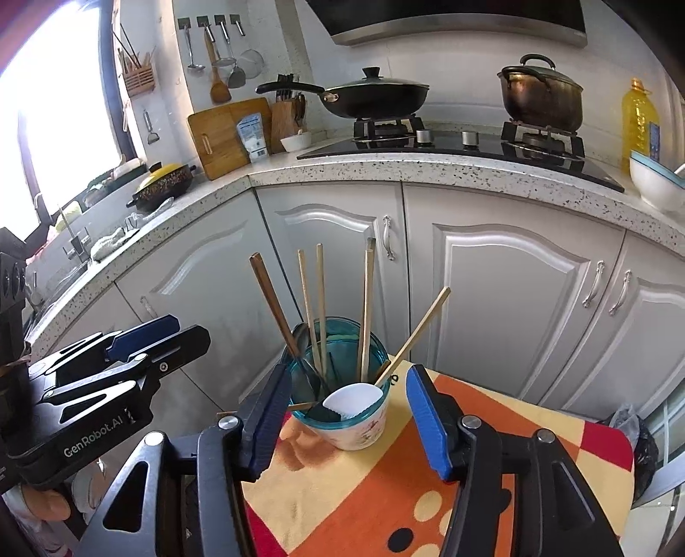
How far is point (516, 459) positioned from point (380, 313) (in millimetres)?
682

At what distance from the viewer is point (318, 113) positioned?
3.102 feet

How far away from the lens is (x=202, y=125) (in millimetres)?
674

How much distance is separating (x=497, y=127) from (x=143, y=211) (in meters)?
1.263

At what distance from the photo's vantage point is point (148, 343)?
14.3cm

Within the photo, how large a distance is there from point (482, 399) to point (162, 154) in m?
1.323

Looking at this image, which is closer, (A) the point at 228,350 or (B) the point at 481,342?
(B) the point at 481,342

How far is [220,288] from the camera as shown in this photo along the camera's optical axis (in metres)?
0.689

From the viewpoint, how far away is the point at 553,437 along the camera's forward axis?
62 millimetres

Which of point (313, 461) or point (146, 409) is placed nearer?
point (146, 409)

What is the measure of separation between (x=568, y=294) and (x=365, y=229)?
46.2 cm

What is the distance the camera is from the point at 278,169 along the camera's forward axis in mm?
563

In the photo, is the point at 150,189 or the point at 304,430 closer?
the point at 304,430

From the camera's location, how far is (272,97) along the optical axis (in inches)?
33.50

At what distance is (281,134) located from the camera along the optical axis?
0.863m

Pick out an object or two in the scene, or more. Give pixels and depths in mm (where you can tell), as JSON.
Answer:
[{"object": "clear teal plastic liner", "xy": [377, 356]}, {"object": "chopsticks", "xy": [366, 309], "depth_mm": 276}, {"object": "cloth", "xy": [385, 493], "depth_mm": 259}, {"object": "cup", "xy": [360, 429], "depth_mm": 244}]

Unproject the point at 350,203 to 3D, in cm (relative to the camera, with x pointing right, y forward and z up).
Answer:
(1.2, 54.6, 21.9)

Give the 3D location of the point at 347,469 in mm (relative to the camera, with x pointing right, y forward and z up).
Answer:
(4, 293, -213)
